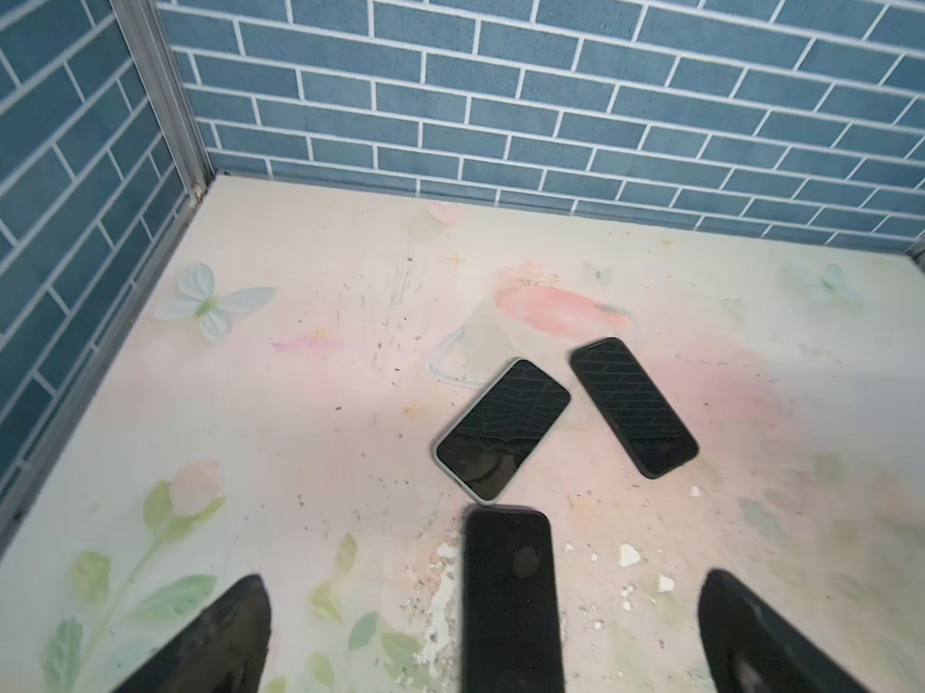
[request] Give me the fingertip distance to the small black phone at (x=513, y=650).
[reply] 28.3 cm
[request] Is the separation between the black phone case at (x=591, y=390) and the tool tip below 20 cm?
[reply] no
